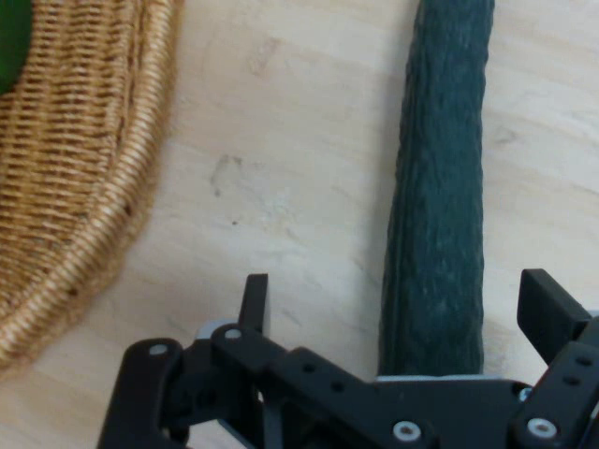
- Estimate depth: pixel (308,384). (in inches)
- 4.2 in
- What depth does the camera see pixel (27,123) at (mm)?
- 278 mm
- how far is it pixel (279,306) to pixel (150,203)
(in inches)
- 3.1 in
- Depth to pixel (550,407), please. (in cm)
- 9.8 cm
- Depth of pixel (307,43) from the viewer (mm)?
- 289 mm
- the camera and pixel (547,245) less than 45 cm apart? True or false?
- true
